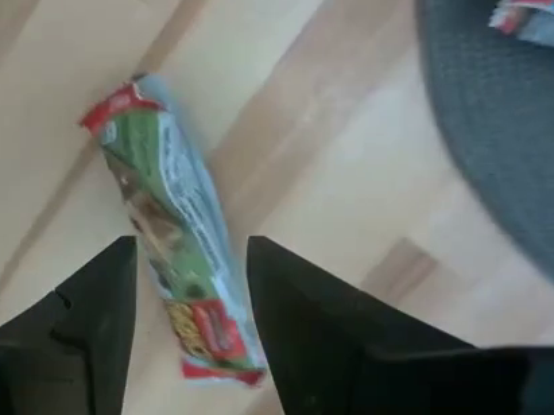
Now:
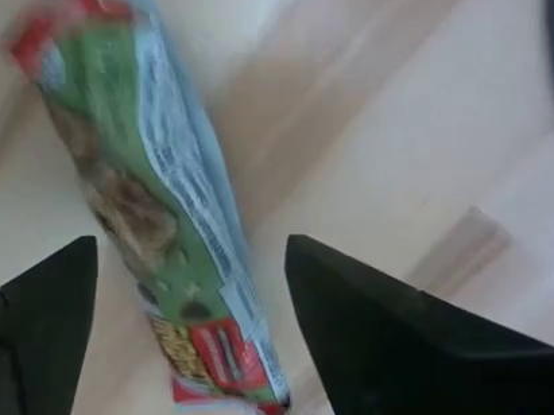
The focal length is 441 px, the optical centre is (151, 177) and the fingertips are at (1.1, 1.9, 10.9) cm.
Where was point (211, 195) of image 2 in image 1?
[206, 215]
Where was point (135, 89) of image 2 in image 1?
[157, 148]
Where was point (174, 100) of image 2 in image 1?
[183, 155]
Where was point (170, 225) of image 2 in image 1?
[178, 231]
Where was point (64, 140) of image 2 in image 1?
[114, 175]
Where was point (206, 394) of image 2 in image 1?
[205, 368]
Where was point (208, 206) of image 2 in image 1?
[203, 222]
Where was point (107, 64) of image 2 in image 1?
[141, 132]
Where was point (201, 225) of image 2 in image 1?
[198, 232]
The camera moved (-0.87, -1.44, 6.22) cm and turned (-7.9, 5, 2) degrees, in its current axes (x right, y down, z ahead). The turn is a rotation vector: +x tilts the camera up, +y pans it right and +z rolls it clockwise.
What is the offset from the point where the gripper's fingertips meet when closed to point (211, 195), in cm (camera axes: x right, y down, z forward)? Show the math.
In image 1: (206, 215)
Lens distortion: small
Without the rotation = (206, 215) rotated by (7.9, -5, -2) degrees = (167, 153)
Disparity in x = 167 - 211 = -44 px
Pixels from centre = 167 - 151 = 16 px
Depth = (focal length * move right - pixels from centre * move ahead) / disparity = (441 * (-0.87) - 16 * 6.22) / (-44) = (-383.67 - 99.52) / (-44) = -483.19 / (-44) = 11.0 cm
Right of the camera = (x - centre x) * depth / focal length = (211 - 151) * 11.0 / 441 = 1.5 cm
Down from the camera = (y - centre y) * depth / focal length = (195 - 177) * 11.0 / 441 = 0.4 cm
From the fingertips = (right, down, depth) - fingertips = (1.5, 0.4, 11.0) - (1.1, 1.9, 10.9) = (0.4, -1.5, 0.1) cm
If I closed now, would that point be between the fingertips? maybe
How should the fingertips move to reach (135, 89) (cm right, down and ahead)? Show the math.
In image 1: (157, 148)
Lens distortion: small
Without the rotation = (157, 148) rotated by (7.9, -5, -2) degrees = (116, 86)
Disparity in x = 116 - 135 = -19 px
Pixels from centre = 116 - 151 = -35 px
Depth = (focal length * move right - pixels from centre * move ahead) / disparity = (441 * (-0.87) - (-35) * 6.22) / (-19) = (-383.67 - (-217.7)) / (-19) = -165.97 / (-19) = 8.7 cm
Right of the camera = (x - centre x) * depth / focal length = (135 - 151) * 8.7 / 441 = -0.3 cm
Down from the camera = (y - centre y) * depth / focal length = (89 - 177) * 8.7 / 441 = -1.7 cm
From the fingertips = (right, down, depth) - fingertips = (-0.3, -1.7, 8.7) - (1.1, 1.9, 10.9) = (-1.4, -3.6, -2.2) cm
If I closed now, would that point be between the fingertips? no
